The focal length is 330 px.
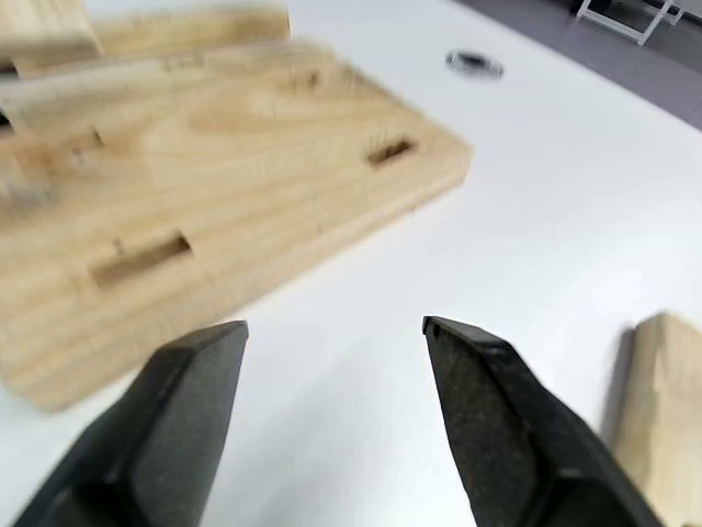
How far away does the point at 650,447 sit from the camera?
0.390 ft

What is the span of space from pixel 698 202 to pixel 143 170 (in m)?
0.349

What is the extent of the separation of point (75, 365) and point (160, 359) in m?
0.072

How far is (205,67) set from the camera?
225mm

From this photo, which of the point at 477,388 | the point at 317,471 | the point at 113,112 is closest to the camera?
the point at 477,388

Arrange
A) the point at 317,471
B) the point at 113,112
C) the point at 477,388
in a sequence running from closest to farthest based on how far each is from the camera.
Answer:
the point at 477,388
the point at 317,471
the point at 113,112

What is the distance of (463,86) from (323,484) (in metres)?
0.309

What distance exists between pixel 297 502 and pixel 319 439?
0.020m

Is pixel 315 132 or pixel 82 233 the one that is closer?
pixel 82 233

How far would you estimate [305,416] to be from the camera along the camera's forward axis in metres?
0.128

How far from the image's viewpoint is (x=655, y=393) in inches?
5.14

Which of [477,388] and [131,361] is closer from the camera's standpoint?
[477,388]

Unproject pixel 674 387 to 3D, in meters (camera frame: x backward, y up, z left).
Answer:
(-0.131, -0.040, -0.130)

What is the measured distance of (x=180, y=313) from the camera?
130mm

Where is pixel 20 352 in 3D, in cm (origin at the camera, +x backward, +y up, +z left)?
(-10.9, -2.2, 10.8)

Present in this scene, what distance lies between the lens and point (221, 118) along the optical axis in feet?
0.635

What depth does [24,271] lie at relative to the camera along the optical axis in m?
0.124

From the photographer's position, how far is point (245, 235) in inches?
5.77

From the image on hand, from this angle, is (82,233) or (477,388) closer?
(477,388)

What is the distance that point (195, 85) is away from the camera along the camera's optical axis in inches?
8.28

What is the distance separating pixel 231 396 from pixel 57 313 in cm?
8.0

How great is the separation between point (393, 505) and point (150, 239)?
13.8 centimetres

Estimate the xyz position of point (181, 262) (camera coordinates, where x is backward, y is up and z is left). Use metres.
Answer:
(-0.134, 0.010, 0.067)
